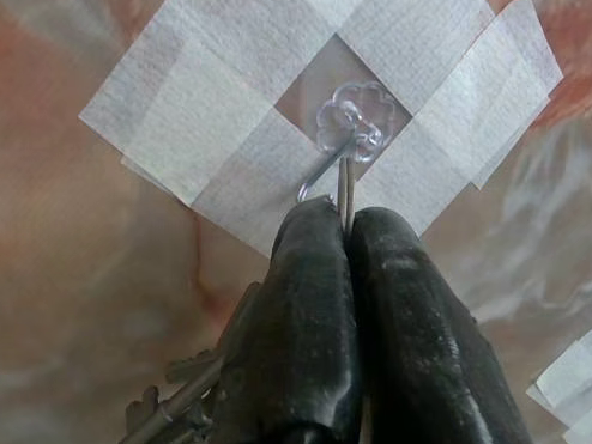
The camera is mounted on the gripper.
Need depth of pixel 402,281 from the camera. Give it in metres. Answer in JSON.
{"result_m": 0.068}
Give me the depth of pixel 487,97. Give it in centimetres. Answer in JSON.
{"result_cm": 13.6}
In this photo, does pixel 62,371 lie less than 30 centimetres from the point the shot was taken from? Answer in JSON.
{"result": true}
